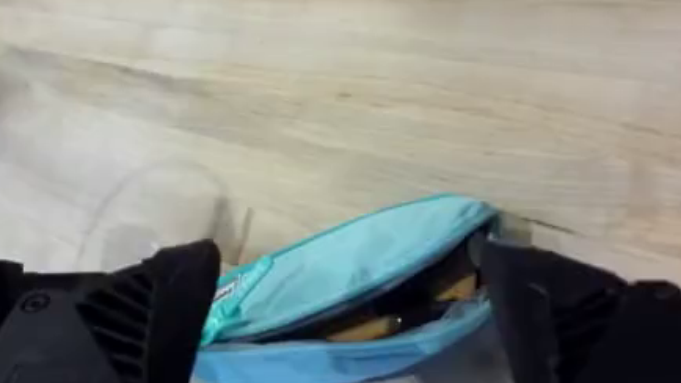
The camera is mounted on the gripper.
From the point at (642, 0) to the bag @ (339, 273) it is 23.5 cm.
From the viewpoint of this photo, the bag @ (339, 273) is 30.4 cm away.
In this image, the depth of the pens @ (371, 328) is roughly 30.7 cm.
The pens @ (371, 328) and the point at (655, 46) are 22.4 cm apart.
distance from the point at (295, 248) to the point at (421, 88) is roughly 14.1 cm
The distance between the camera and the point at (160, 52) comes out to 54.3 cm.
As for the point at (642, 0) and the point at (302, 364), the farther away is the point at (642, 0).
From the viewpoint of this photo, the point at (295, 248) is 34.3 cm away.
